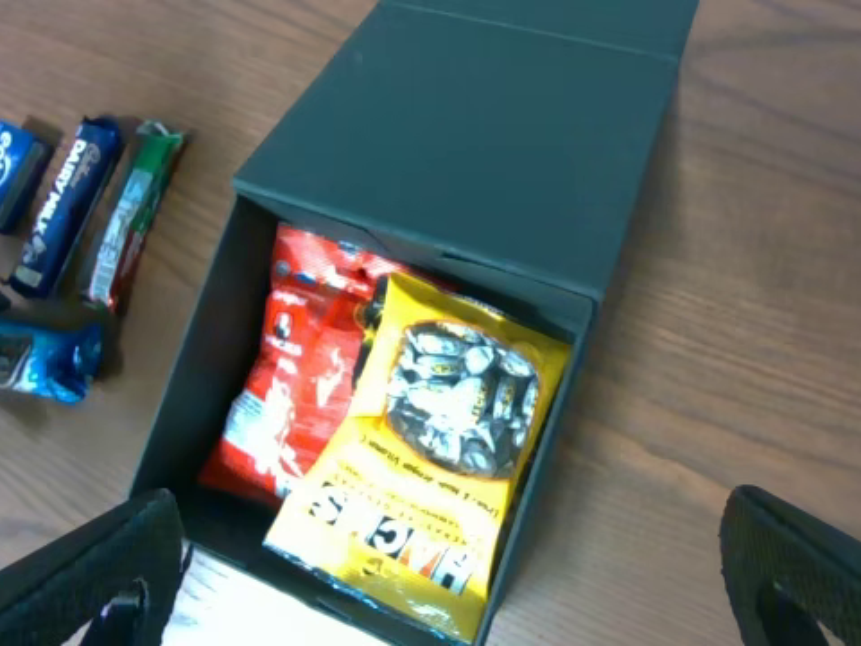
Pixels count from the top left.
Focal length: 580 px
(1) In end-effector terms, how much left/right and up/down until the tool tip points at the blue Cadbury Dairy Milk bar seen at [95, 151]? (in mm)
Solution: 247 mm to the left and 10 mm up, then it's aligned.
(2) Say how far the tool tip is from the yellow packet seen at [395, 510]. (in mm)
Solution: Approximately 203 mm.
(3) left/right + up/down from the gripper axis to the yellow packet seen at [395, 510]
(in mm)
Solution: The sideways and vertical offset from the gripper's axis to the yellow packet seen at [395, 510] is 24 mm to the left and 134 mm down.
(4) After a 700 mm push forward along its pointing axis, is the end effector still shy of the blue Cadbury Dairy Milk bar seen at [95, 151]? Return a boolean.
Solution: False
